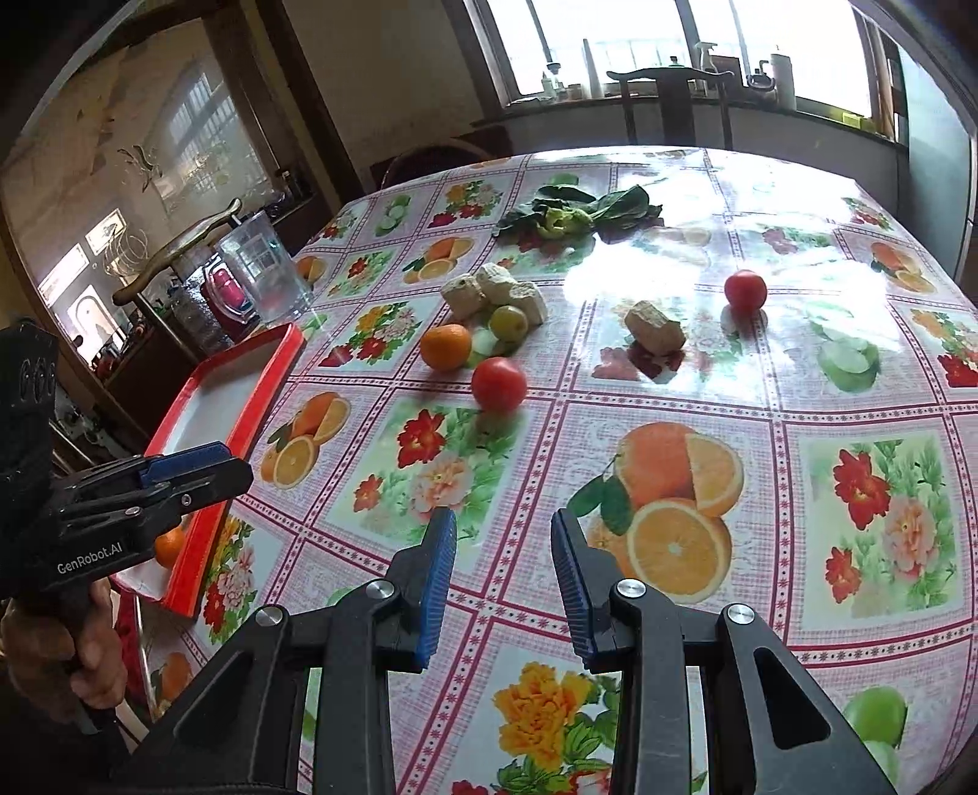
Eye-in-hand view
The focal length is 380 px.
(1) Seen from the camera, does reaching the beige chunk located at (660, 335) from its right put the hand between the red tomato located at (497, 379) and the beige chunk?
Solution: No
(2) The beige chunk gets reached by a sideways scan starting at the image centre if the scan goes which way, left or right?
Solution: Right
